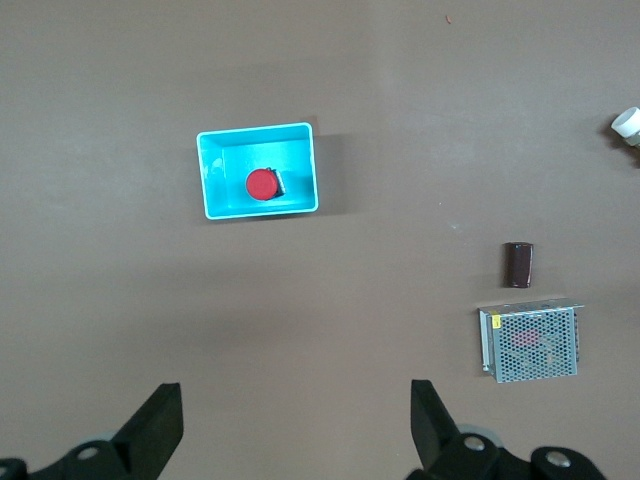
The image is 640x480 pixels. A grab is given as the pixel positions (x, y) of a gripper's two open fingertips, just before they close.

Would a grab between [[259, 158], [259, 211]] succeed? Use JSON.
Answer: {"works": true}

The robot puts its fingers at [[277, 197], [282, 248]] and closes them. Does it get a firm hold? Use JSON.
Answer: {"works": false, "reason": "finger_hits_object"}

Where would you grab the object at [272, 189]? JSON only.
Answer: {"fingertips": [[264, 208], [266, 162]]}

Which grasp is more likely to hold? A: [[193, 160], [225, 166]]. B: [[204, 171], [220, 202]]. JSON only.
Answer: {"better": "A", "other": "finger_hits_object"}

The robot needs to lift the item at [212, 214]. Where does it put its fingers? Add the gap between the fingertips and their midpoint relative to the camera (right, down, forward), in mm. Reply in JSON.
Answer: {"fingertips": [[242, 122], [244, 148]], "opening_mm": 33, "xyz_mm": [-103, -141, 503]}

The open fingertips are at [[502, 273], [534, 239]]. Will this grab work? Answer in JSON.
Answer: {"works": false, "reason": "slips"}

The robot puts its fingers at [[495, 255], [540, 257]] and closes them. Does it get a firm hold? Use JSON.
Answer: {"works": true}

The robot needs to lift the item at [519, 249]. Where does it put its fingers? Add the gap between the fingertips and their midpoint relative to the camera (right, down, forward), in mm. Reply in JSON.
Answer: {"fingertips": [[502, 264], [533, 265]], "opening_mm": 44, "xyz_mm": [275, 29, 544]}

